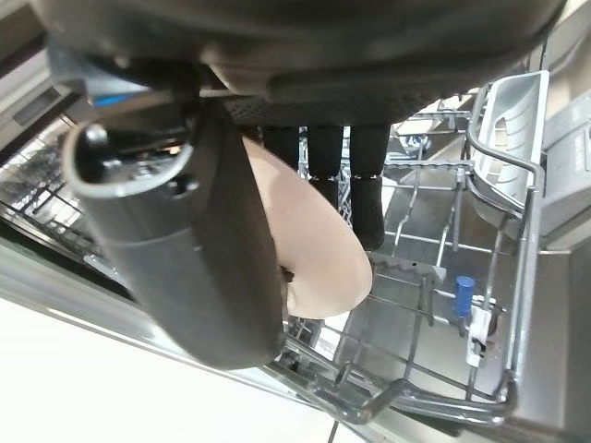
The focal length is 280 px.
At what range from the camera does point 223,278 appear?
0.212ft

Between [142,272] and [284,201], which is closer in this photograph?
[142,272]

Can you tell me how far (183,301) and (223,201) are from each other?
0.088 feet

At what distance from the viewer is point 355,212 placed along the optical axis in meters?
0.152

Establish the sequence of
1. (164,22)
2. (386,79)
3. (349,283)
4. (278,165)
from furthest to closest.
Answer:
(349,283), (278,165), (386,79), (164,22)

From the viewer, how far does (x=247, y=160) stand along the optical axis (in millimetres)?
67

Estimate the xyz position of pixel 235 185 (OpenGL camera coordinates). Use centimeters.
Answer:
(-1.2, 1.0, -6.1)

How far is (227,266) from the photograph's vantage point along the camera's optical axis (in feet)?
0.209

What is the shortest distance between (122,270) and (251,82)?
0.049m

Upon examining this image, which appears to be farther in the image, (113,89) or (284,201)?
(284,201)

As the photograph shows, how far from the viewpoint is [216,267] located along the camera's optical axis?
0.062 meters

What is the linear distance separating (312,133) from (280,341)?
0.094 meters

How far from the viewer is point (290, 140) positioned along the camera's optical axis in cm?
12.9

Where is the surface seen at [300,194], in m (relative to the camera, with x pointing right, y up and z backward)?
(0.003, 0.014, -0.110)

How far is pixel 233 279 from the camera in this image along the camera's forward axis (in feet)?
0.218

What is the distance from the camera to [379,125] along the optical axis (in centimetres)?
11.2

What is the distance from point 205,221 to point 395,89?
0.054 m
